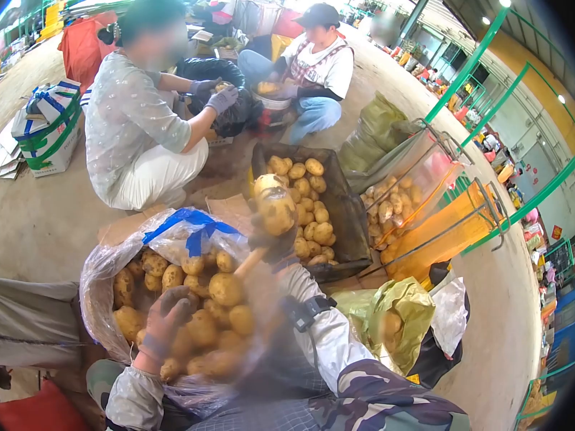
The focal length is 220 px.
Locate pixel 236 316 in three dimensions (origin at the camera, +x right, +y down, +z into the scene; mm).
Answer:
(-131, 268, 530)

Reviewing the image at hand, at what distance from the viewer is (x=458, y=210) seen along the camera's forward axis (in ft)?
4.234

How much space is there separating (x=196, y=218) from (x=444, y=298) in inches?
42.29

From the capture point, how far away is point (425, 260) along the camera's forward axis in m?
1.075

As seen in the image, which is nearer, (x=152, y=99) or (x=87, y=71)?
(x=152, y=99)

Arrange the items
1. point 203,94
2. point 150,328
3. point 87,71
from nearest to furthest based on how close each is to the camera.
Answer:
point 150,328
point 203,94
point 87,71

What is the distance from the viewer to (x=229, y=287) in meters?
0.526

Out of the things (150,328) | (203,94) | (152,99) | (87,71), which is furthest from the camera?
(87,71)

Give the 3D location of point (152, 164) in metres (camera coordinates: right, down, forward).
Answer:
(-0.442, -0.170, 0.619)

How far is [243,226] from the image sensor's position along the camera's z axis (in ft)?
2.100

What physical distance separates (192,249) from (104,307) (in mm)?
294

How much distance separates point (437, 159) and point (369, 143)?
0.570 meters

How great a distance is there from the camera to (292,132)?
4.230 feet

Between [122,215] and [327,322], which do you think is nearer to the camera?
[327,322]

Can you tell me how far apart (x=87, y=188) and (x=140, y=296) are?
2.178 ft

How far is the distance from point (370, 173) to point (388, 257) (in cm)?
46.5

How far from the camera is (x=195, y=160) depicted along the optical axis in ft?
2.094

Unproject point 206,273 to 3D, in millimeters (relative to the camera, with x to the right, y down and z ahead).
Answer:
(-236, 171, 607)

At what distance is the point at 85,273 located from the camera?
38.0 cm

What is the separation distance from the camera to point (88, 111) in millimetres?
423

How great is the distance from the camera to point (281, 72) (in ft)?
3.914

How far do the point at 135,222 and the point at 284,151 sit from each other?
0.719 metres
